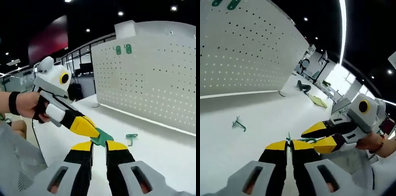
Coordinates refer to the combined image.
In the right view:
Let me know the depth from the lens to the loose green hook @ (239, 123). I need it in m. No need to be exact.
approximately 0.20 m
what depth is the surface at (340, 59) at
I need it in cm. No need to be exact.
approximately 402 cm
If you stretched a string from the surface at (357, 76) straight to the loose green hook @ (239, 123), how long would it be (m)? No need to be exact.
approximately 6.35 m
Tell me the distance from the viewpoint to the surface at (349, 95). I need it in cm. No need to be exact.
approximately 508 cm
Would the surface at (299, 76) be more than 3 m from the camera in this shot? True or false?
false
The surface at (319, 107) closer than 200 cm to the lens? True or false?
true
